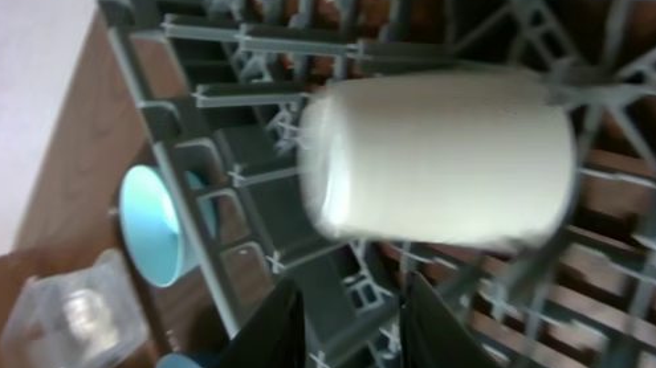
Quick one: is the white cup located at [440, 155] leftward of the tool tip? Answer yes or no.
no
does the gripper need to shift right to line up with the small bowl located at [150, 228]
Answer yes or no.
no
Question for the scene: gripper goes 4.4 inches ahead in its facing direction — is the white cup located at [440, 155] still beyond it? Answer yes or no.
no
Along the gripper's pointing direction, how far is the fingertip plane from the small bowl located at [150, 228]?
Looks like 31.5 centimeters.
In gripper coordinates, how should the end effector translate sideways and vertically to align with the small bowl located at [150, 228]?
It's 21.1 centimeters left and 19.6 centimeters down.
